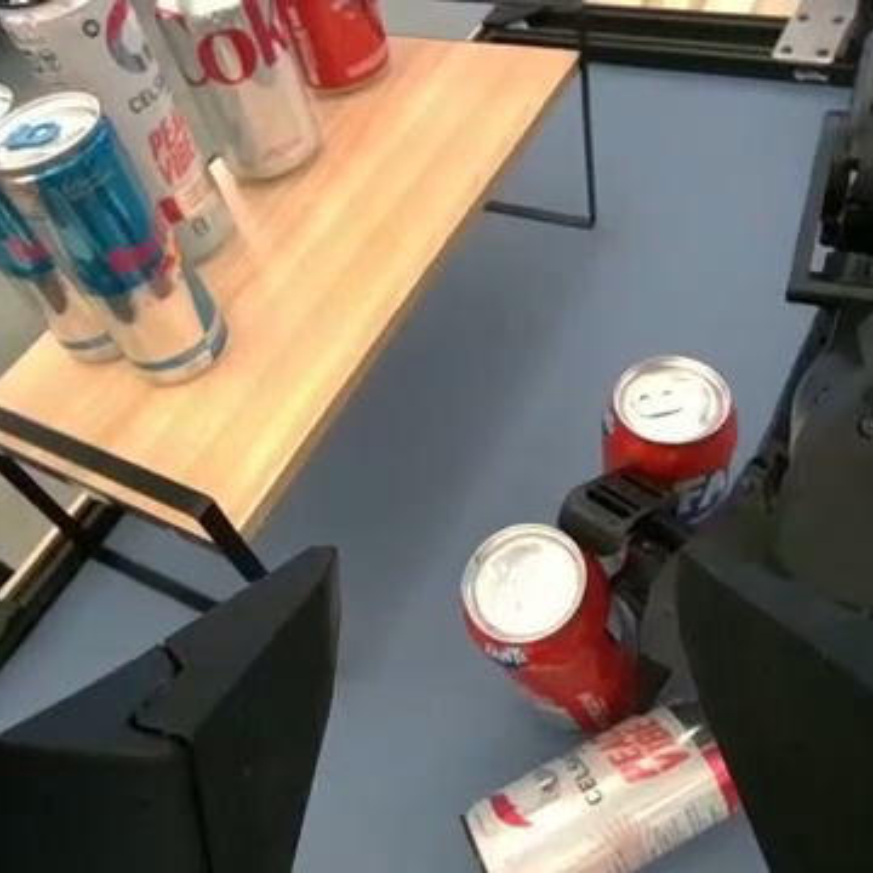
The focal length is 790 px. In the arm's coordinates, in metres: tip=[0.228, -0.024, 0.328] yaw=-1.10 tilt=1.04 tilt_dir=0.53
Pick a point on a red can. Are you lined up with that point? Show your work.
Red can: pixel (532, 590)
Spot straight below the gripper: below the picture
Error right in the picture ≈ 0.010 m
Error up in the picture ≈ 0.098 m
Picture right, in the arm's axes = (cos(yaw), sin(yaw)) = (cos(-1.10), sin(-1.10)) = (0.454, -0.891)
Picture up, in the arm's axes = (-sin(yaw), cos(yaw)) = (0.891, 0.454)
Move = error right × picture right + error up × picture up = 0.010 × (0.454, -0.891) + 0.098 × (0.891, 0.454) = (0.092, 0.036) m
Goal = tip + move = (0.228, -0.024) + (0.092, 0.036) = (0.320, 0.012) m
Length of the move = √(0.092² + 0.036²) = 0.099 m
Lined up (within 0.02 m)? 0.099 ≥ 0.02, so no
